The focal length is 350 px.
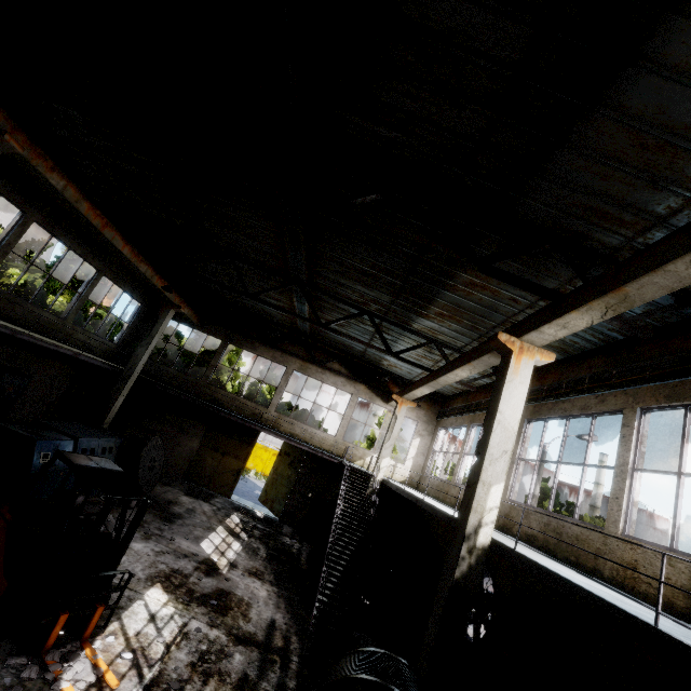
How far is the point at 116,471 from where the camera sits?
7074mm

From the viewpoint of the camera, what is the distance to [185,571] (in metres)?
9.27

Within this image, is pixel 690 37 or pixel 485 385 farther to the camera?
pixel 485 385

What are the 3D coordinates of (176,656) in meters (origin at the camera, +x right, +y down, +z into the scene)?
(-3.07, 5.66, 6.28)

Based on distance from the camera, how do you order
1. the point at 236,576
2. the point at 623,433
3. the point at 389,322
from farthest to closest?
the point at 389,322
the point at 236,576
the point at 623,433

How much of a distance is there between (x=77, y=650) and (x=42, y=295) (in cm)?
1804

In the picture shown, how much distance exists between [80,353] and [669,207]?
16996mm

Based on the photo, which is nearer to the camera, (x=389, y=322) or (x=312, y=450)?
(x=389, y=322)

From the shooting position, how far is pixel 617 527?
676cm

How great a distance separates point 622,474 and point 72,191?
50.0ft

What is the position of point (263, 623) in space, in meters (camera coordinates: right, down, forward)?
(-1.99, 6.78, 8.42)

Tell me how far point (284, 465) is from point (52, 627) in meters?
15.1

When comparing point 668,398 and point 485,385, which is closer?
point 668,398

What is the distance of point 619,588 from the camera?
6.25 metres

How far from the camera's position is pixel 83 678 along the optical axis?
5102 millimetres

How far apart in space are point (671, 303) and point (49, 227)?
59.9 feet

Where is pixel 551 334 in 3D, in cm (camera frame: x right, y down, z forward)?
(382, -21, 642)

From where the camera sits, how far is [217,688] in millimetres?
5969

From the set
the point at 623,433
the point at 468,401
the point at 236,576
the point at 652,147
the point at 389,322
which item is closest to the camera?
the point at 652,147

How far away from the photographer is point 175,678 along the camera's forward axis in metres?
5.81

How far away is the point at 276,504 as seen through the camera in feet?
62.0

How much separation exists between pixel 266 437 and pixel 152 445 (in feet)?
88.2

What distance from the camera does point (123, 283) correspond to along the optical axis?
17.4 m
